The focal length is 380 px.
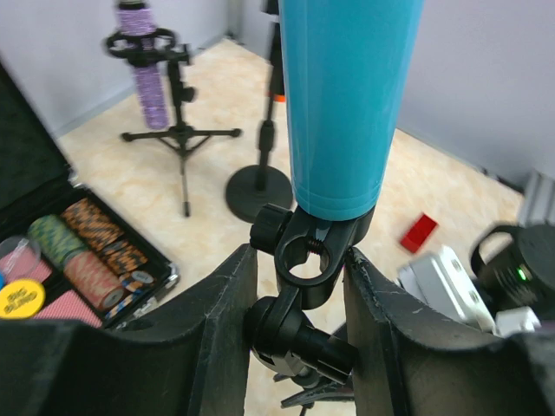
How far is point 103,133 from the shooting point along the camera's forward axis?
0.65 meters

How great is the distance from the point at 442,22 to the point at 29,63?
66.5 cm

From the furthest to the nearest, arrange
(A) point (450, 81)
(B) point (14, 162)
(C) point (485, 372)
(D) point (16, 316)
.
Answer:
(A) point (450, 81) → (B) point (14, 162) → (D) point (16, 316) → (C) point (485, 372)

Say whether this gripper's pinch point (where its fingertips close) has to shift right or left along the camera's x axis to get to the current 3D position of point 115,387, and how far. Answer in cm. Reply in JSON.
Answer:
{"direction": "left", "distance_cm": 2.7}

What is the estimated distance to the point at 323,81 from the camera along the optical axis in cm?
8.7

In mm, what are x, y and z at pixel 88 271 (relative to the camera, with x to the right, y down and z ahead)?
(-223, 76, 454)

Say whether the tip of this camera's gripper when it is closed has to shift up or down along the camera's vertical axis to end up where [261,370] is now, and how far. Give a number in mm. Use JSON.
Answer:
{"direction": "down", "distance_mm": 177}

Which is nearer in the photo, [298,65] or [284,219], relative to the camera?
[298,65]

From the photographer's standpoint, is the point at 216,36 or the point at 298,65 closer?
the point at 298,65

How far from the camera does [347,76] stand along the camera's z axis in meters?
0.08

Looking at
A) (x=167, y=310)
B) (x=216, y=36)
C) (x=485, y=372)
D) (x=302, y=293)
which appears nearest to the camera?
(x=485, y=372)

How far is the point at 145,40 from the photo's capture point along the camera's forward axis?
1.639ft

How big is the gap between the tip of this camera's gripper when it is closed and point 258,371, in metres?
0.35

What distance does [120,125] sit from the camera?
66.3 cm

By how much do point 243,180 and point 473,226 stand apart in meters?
0.39

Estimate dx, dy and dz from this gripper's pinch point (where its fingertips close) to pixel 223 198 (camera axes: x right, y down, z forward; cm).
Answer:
(-9.3, -3.5, 44.6)

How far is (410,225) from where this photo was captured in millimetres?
601

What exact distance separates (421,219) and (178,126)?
40.1cm

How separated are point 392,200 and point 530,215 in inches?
10.15

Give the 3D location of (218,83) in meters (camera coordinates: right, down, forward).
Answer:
(-0.118, -0.250, 0.758)

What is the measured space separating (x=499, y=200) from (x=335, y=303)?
15.01 inches

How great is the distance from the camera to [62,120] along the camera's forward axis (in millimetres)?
657

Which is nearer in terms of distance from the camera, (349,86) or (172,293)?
(349,86)

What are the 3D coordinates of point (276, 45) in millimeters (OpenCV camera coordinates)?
(-1, -171, 393)

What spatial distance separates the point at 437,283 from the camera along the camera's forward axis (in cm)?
20.2

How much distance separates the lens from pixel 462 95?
0.69 meters

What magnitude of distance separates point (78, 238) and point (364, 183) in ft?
1.56
